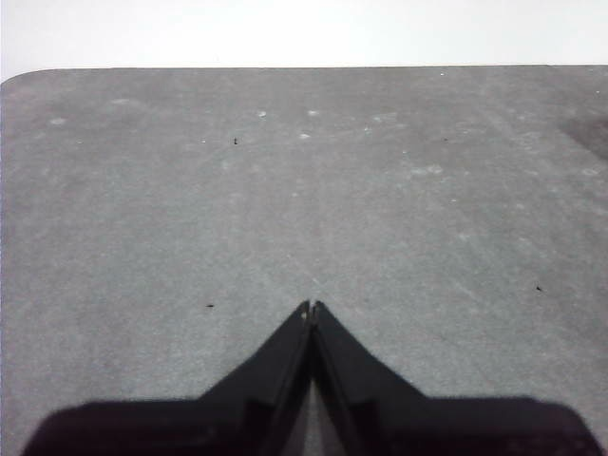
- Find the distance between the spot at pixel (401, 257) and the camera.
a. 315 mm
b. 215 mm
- a. 315 mm
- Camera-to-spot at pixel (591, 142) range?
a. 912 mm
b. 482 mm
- b. 482 mm
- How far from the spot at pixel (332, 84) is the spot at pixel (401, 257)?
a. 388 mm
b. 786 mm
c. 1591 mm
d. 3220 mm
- a. 388 mm
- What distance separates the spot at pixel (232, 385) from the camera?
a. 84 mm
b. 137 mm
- a. 84 mm
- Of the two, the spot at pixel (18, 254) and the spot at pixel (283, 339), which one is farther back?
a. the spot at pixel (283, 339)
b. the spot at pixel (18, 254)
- b. the spot at pixel (18, 254)
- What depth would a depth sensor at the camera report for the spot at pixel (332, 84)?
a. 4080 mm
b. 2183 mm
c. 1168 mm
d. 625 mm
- d. 625 mm
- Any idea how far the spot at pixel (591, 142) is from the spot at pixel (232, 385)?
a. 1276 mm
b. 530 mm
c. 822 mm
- b. 530 mm
